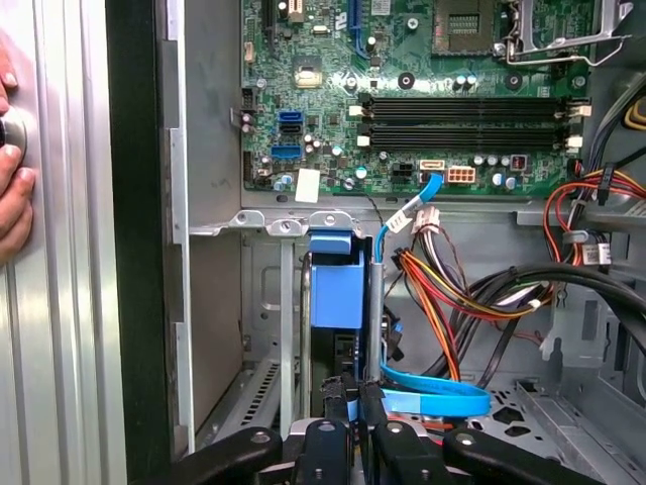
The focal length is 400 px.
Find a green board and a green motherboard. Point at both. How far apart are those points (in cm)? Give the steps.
Green board: pixel (416, 51), depth ≈ 28.7 cm
Green motherboard: pixel (333, 68), depth ≈ 29.4 cm
Gap across the image ≈ 6.1 cm
Depth gap = 29.4 - 28.7 = 0.7 cm
Total distance = √(gap across the image² + depth gap²) = √(6.1² + 0.7²) = 6.1 cm
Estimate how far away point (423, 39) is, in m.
0.286
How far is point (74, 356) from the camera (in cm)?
35.8
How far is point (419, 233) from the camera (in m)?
0.301
